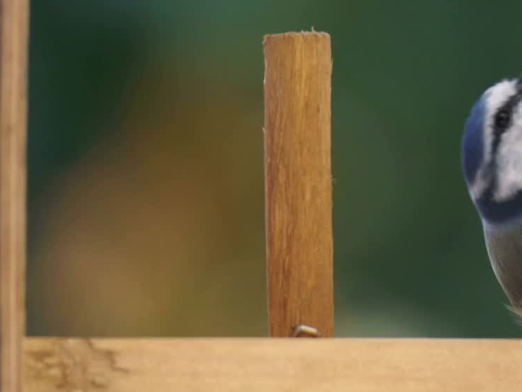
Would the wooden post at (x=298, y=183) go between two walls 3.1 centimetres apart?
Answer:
Yes.
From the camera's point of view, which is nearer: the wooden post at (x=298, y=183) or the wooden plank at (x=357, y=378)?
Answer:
The wooden plank.
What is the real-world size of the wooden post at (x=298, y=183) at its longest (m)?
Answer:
0.086 metres.
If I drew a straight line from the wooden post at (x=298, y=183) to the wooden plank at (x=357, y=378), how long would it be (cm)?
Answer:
8.8 centimetres.
